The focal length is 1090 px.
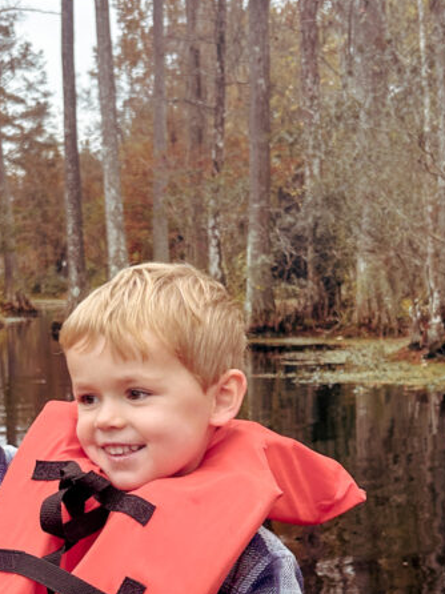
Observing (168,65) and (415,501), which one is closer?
(415,501)

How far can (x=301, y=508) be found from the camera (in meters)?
1.70

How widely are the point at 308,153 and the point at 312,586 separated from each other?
10.2 m

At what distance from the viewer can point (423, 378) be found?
10.4 metres

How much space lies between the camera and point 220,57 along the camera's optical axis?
71.3ft

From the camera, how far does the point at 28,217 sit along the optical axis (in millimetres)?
31753

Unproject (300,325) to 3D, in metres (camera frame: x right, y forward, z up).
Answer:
(1.10, 15.70, -0.42)

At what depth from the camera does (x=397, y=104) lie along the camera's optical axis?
11.9 metres

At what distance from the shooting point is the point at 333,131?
13582 millimetres

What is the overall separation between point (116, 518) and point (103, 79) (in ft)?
55.5

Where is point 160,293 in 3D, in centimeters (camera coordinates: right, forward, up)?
(-9, 158, 0)

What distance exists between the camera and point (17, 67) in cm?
3046

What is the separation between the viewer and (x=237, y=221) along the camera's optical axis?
17771 mm

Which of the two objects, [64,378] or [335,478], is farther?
[64,378]

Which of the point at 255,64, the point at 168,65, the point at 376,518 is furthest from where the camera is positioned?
the point at 168,65

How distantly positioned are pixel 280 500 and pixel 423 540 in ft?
12.5

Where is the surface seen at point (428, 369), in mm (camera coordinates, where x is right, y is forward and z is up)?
(2024, 10939, -729)

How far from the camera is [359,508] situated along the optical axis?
599 centimetres

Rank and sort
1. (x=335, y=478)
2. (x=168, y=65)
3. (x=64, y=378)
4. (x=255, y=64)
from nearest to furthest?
(x=335, y=478)
(x=64, y=378)
(x=255, y=64)
(x=168, y=65)

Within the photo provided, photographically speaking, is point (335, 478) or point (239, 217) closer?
point (335, 478)

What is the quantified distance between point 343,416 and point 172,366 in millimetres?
7246

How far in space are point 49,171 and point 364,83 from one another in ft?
71.8

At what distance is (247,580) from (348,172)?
38.2ft
